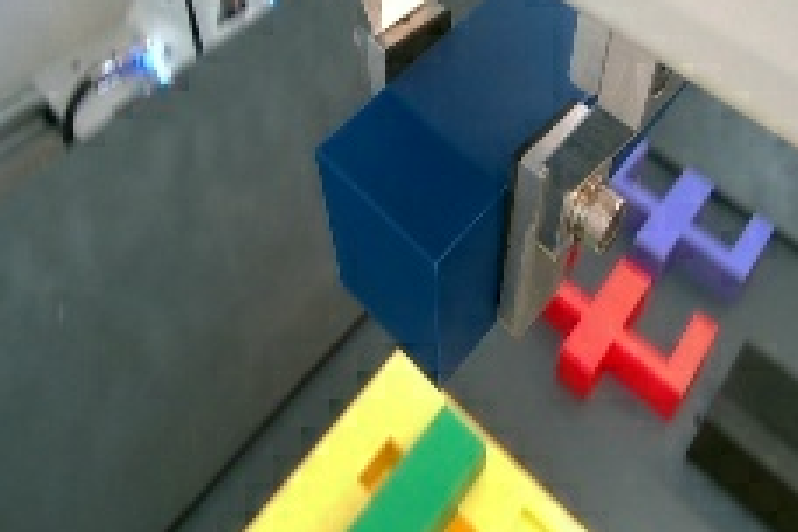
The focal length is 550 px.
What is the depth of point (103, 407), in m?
0.39
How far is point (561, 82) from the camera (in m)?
0.14
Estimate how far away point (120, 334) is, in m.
0.39
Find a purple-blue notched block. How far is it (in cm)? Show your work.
Location: (670, 232)
Opposite edges: (654, 272), (706, 181)
Apparent size = √((706 − 654)² + (272 − 181)²) = 105 px
Physical size ≈ 10.2 cm
Depth = focal length × physical size ÷ apparent size = 550 × 10.2 ÷ 105 = 53.4 cm
